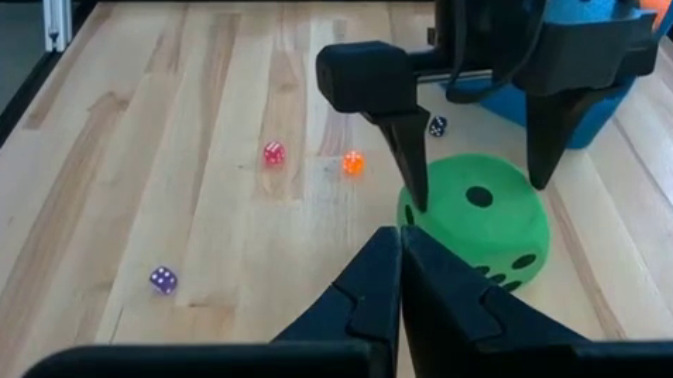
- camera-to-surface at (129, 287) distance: 0.335 metres
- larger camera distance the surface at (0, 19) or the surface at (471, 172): The surface at (0, 19)
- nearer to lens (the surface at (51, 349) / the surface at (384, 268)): The surface at (384, 268)
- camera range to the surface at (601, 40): 0.181 metres
